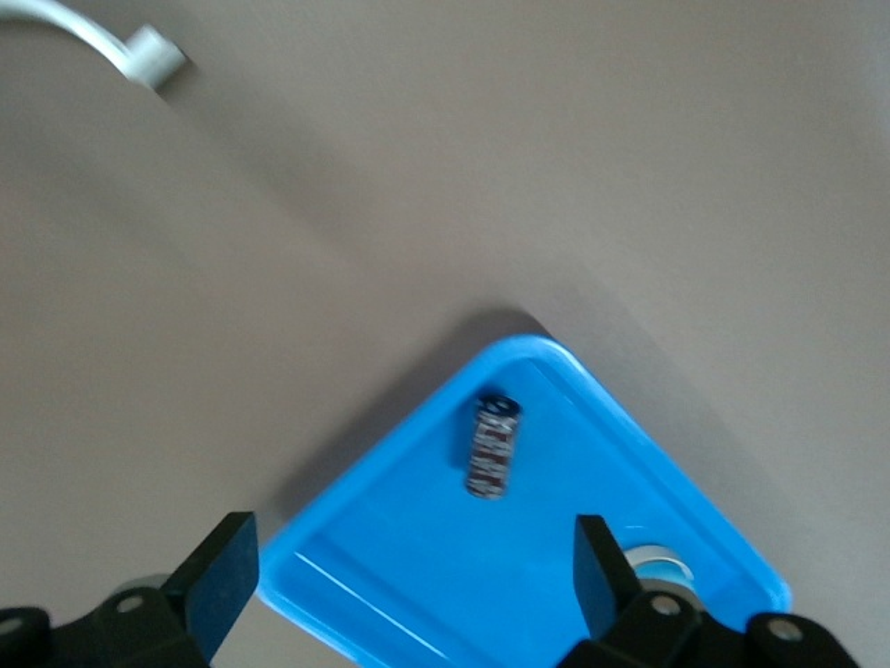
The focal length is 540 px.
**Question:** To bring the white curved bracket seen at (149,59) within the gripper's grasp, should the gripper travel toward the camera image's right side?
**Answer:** no

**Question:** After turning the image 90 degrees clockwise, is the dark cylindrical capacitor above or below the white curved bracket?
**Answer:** below

